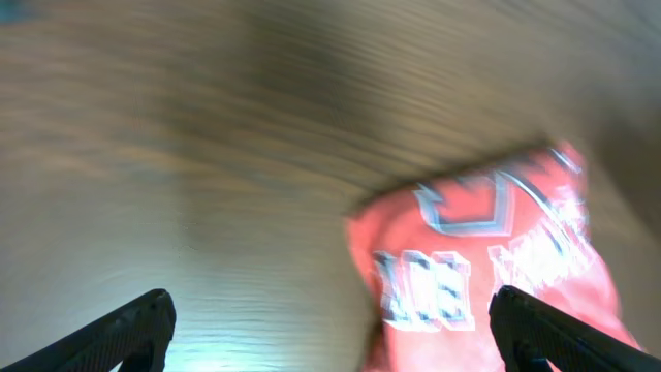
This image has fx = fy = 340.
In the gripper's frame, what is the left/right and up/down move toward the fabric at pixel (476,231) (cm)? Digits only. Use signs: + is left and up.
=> (-10.4, -6.2)
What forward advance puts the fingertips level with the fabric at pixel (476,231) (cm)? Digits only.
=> 13.0
